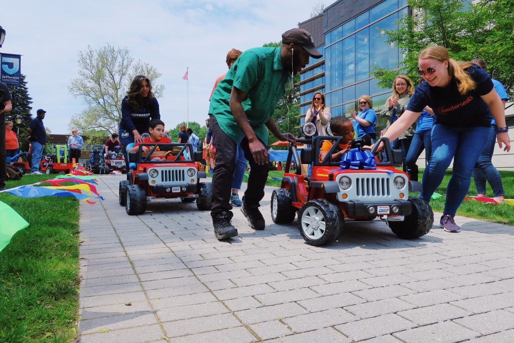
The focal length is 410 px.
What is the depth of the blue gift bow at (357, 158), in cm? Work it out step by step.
Edge pixels: (339, 161), (375, 161)
True span ≈ 34.5 cm
Span in pixels = 375 - 339 = 36 px
Depth = focal length × true span / span in pixels = 410 × 34.5 / 36 = 392.9 cm
